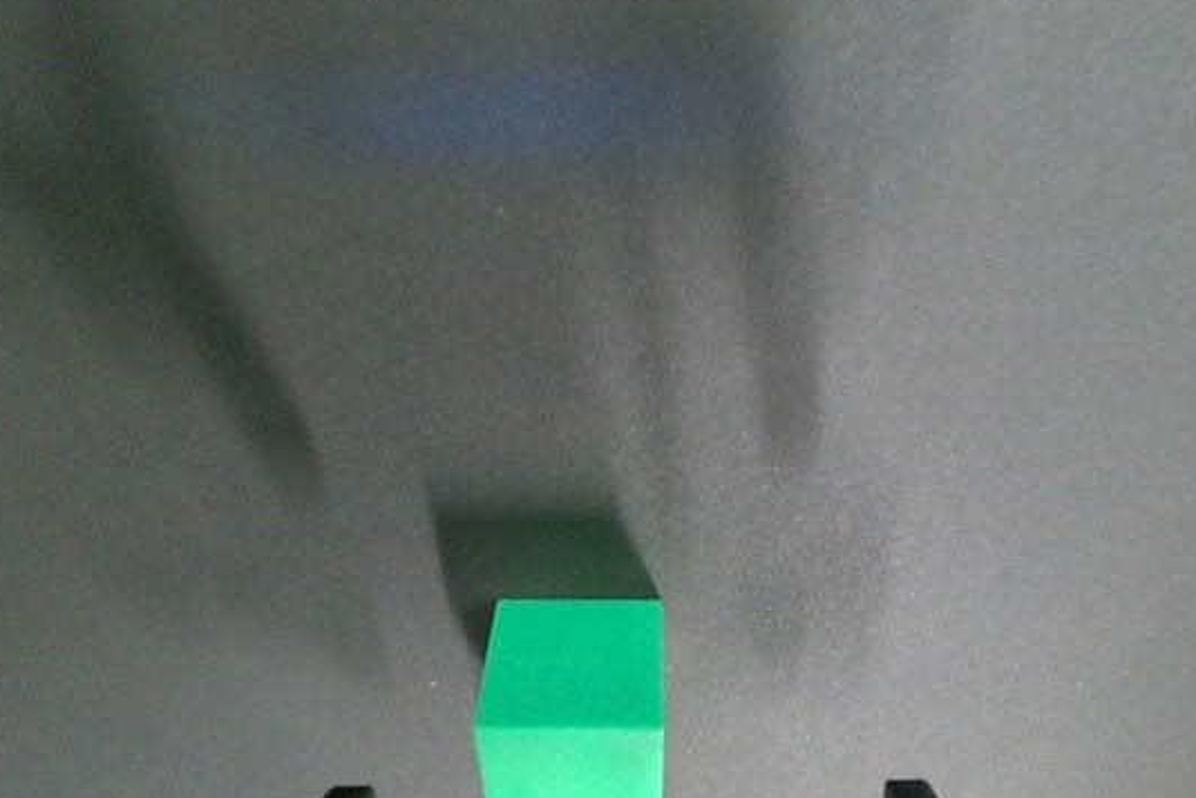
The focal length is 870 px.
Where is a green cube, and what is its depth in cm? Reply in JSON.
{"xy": [571, 727], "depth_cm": 15.8}
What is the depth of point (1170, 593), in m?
0.187
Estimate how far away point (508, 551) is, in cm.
17.3
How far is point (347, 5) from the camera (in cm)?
11.5
